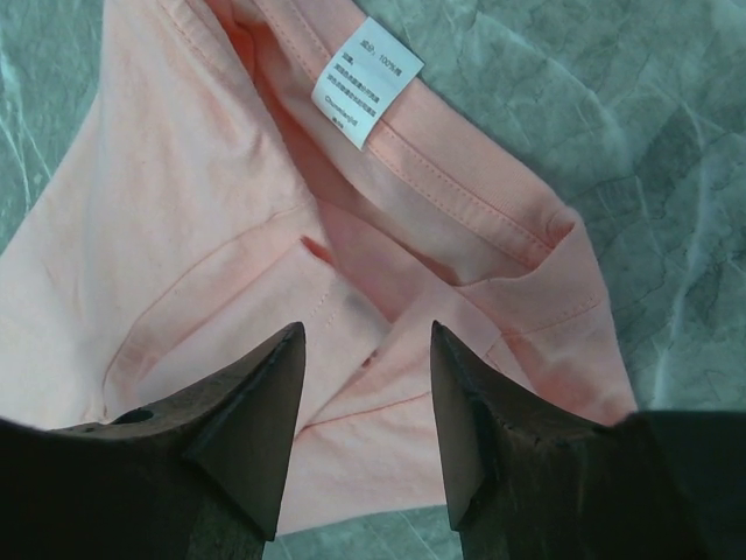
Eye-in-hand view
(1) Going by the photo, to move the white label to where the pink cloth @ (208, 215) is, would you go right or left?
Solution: left
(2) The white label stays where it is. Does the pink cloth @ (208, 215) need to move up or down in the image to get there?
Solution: up
